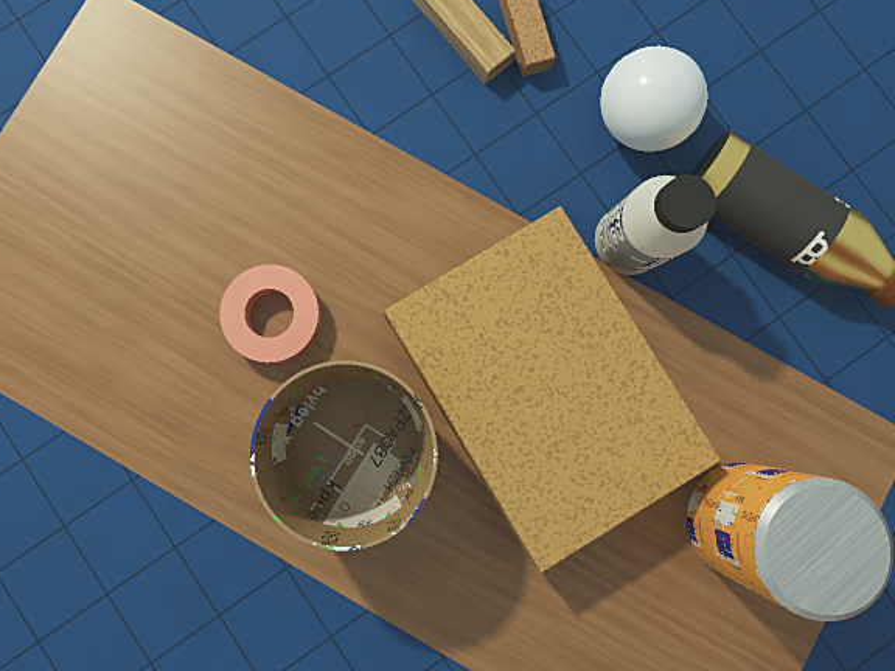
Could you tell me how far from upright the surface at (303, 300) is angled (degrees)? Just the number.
90
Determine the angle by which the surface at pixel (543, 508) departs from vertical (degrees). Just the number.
90
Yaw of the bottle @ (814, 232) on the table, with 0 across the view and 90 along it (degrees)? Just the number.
34
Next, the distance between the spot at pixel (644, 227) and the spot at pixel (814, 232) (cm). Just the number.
12.5
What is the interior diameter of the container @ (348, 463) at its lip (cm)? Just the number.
9.8
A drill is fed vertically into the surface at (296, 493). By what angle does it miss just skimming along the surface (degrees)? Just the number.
6
